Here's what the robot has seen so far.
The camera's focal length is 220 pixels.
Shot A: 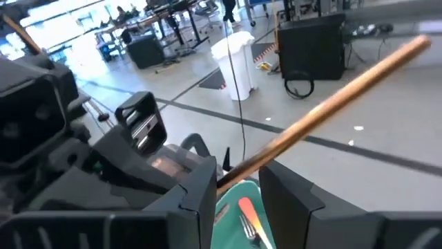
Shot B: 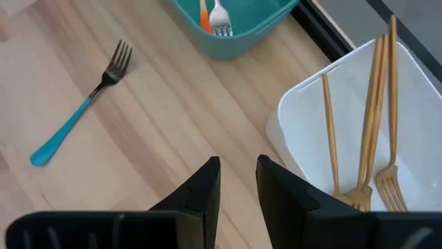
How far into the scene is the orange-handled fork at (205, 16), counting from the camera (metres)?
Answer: 0.28 metres
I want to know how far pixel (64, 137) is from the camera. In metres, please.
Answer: 0.26 metres
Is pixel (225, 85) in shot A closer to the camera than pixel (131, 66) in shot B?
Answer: no
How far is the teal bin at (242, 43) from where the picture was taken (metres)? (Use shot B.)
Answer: 0.22 metres
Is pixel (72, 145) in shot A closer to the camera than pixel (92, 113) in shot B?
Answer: yes
